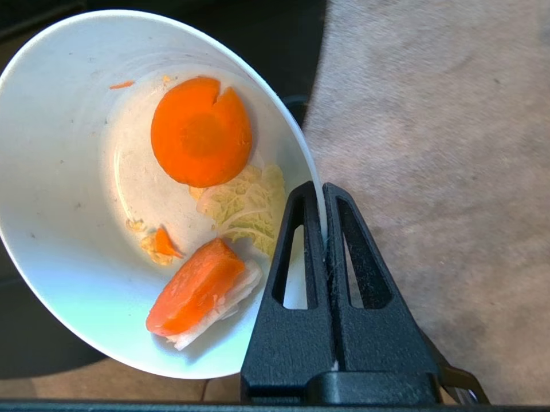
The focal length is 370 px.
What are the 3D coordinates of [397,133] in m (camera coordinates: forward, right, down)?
(0.744, 0.252, -0.148)

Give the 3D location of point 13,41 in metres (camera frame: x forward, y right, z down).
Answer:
(0.368, -0.255, -0.161)

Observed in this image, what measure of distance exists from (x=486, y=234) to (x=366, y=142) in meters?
0.323

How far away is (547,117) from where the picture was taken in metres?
0.689

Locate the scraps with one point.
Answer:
(201, 132)

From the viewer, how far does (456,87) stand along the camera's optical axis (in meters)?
0.705

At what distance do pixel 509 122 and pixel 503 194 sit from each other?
14.6cm

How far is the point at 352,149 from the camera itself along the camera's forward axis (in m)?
0.766

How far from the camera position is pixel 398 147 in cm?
75.0

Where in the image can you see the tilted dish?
(53, 189)

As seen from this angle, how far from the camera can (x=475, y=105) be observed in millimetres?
707

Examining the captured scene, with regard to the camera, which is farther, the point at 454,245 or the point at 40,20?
the point at 454,245

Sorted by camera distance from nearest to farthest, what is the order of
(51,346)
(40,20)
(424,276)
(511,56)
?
1. (40,20)
2. (51,346)
3. (511,56)
4. (424,276)

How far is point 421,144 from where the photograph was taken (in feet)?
2.432

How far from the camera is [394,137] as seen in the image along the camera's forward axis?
0.747 metres

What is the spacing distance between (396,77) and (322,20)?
0.464 meters

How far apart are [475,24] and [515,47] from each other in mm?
87

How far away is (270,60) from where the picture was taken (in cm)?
33.3
